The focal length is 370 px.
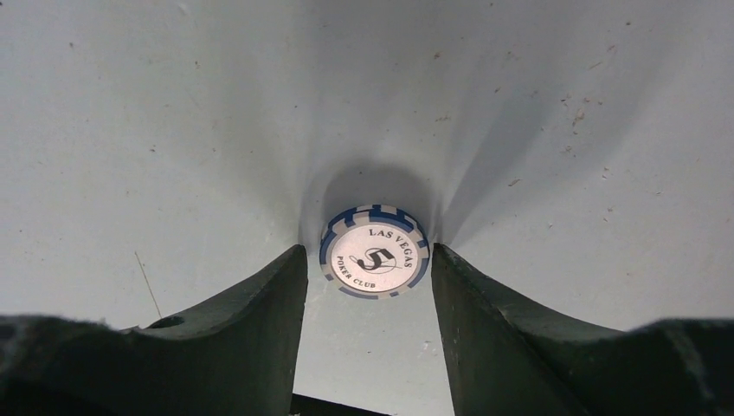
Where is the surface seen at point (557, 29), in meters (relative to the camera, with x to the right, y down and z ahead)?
(0.054, -0.052, 0.106)

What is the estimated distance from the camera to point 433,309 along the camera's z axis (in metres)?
0.169

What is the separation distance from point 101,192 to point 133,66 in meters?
0.053

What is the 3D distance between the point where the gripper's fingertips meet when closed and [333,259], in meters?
0.019

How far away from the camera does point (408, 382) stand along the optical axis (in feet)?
0.656

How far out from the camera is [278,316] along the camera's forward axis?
0.097m

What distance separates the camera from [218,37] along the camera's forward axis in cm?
10.8

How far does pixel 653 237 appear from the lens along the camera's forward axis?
0.145m

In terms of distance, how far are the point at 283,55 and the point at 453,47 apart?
50 mm

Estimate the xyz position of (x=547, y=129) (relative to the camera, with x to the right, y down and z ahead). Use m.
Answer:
(0.058, -0.026, 0.122)

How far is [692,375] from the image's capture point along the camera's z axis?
0.033 metres

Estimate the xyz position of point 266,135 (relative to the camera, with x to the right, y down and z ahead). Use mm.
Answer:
(-35, -25, 124)

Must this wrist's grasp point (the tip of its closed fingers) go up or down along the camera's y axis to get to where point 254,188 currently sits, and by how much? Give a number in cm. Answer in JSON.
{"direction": "up", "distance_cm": 2.5}

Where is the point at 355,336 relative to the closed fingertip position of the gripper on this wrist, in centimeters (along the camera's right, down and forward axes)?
(-0.7, 4.4, 3.0)

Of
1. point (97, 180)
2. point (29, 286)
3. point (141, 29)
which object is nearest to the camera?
point (141, 29)

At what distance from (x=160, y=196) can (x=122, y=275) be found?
1.94 inches

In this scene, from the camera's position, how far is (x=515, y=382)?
63mm

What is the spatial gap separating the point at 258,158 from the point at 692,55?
0.138 metres

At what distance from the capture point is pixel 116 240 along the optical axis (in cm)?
14.9

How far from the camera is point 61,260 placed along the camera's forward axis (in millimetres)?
155

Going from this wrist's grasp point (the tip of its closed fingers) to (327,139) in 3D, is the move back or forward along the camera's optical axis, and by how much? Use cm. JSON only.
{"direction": "back", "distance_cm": 2.5}

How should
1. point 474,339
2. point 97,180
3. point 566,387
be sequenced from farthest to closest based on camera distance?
point 97,180, point 474,339, point 566,387

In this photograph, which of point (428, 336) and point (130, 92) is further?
point (428, 336)

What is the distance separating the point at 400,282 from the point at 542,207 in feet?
0.197

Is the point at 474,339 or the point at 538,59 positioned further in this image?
the point at 538,59

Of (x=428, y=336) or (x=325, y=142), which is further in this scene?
(x=428, y=336)
